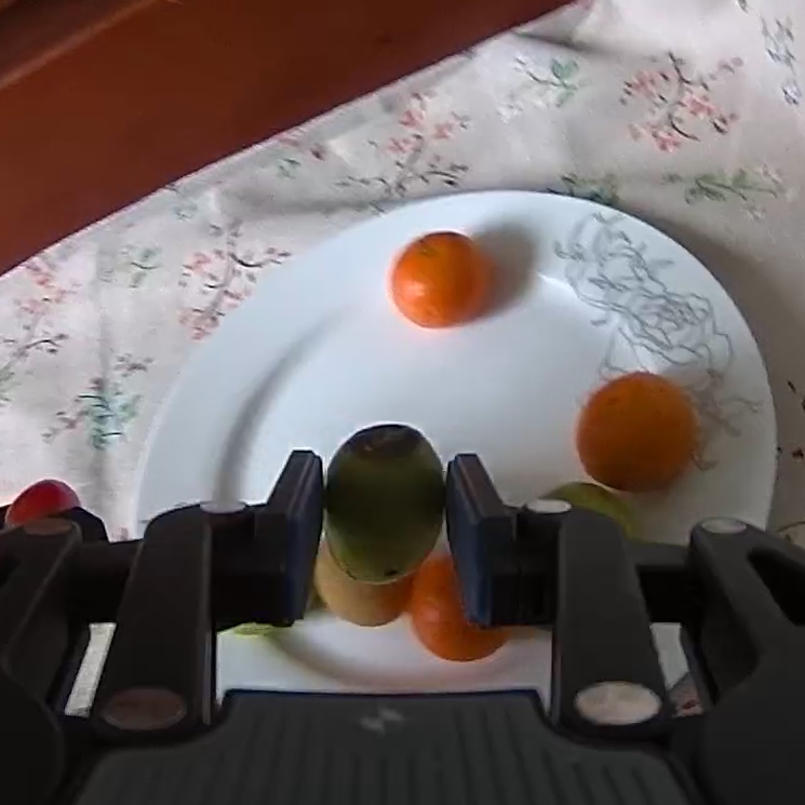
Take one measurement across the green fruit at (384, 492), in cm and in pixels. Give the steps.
Physical span ≈ 2.9 cm
Opposite edges: (384, 425), (384, 580)
Span in pixels = 580 − 425 = 155 px
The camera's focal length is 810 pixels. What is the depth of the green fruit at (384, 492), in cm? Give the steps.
Distance from the camera = focal length × physical span / span in pixels = 810 × 2.9 / 155 = 15.2 cm
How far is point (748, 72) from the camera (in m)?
0.292
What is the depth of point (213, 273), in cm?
34.2
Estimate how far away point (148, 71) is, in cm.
34.0
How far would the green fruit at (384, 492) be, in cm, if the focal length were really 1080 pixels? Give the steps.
Distance from the camera = focal length × physical span / span in pixels = 1080 × 2.9 / 155 = 20.2 cm
